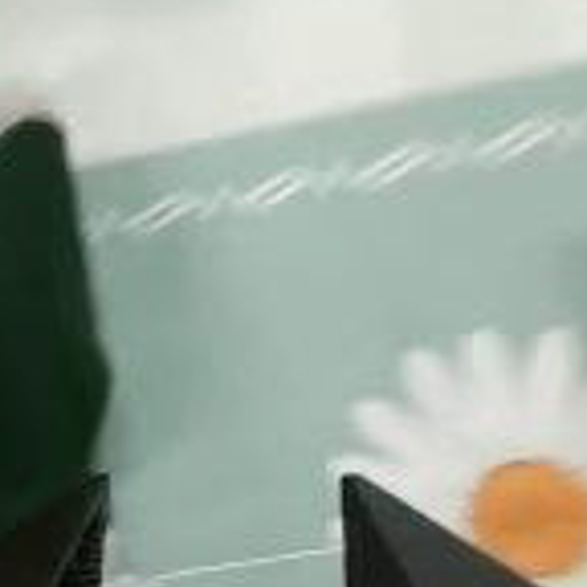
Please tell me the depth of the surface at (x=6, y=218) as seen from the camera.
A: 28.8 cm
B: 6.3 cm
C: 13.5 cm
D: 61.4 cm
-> A
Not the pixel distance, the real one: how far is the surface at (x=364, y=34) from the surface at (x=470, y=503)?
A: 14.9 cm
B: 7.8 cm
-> A
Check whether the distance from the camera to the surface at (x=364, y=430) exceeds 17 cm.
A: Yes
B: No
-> A
